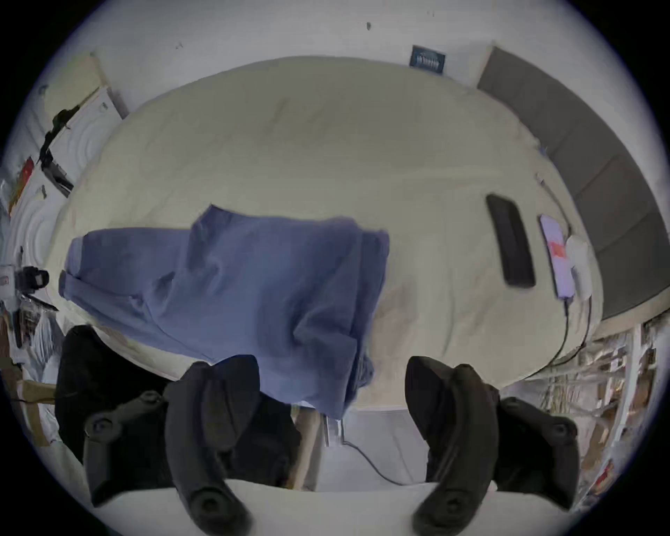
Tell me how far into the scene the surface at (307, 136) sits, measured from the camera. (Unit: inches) Its depth is about 10.9in.
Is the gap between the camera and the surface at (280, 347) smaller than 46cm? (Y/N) Y.
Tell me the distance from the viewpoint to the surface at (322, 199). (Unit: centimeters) The camera is 23.4cm from the surface at (322, 199).
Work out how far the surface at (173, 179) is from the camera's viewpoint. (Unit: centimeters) About 24.3cm.
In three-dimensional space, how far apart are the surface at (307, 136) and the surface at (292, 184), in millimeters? Roughly 114mm.
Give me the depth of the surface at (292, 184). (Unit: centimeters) Somewhere near 24.0cm.
